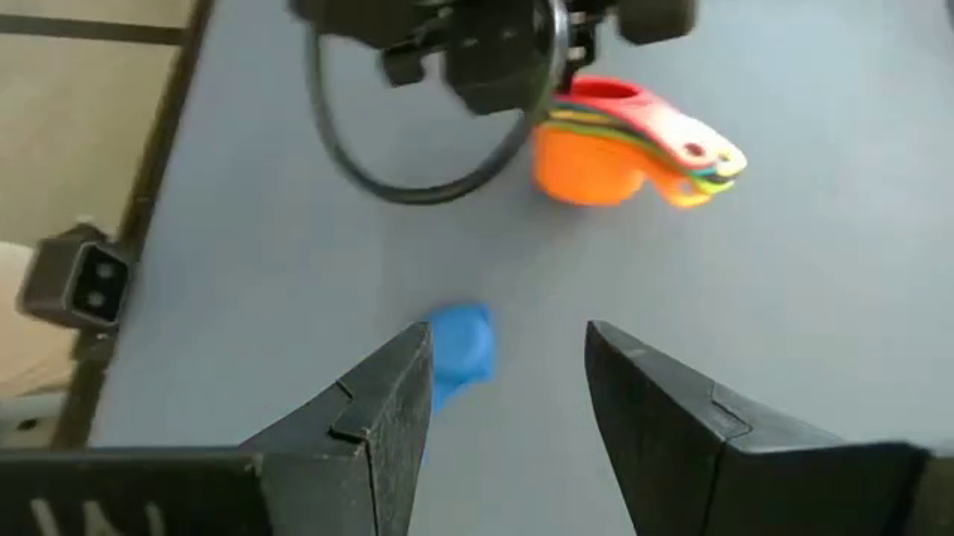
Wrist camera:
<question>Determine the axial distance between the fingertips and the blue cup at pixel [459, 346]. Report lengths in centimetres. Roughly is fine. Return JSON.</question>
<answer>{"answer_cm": 18}</answer>
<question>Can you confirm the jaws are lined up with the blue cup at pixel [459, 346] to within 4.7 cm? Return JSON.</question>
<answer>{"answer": false}</answer>
